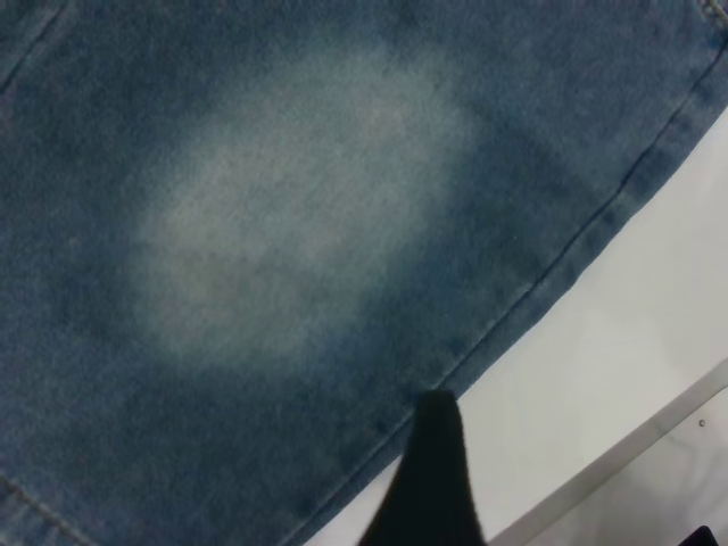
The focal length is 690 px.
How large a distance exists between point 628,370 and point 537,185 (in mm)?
93

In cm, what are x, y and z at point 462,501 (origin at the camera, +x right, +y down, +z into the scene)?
(1.2, 2.9, 9.1)

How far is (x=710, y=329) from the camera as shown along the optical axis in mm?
320

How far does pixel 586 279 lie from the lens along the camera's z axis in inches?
12.05

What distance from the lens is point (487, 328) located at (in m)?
0.29

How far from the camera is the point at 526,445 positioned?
0.970ft

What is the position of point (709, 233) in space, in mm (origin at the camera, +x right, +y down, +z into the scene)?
(154, -22, 322)

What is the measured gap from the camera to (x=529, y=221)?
0.949 feet

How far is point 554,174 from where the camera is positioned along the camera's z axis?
0.29 metres

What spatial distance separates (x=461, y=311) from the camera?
0.920 feet

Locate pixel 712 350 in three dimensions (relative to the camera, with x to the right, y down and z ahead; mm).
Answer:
(154, 32, 320)

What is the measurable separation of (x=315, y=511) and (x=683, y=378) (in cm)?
17.4

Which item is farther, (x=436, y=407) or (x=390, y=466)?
(x=390, y=466)

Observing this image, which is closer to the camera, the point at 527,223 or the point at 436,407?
the point at 436,407

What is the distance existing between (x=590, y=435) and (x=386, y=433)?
0.10 meters

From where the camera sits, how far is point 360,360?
0.27 meters

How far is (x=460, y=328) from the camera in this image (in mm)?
281

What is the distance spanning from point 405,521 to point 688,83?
286 mm

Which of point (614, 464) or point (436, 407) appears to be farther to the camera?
point (614, 464)

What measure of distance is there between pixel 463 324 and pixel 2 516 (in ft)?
0.58
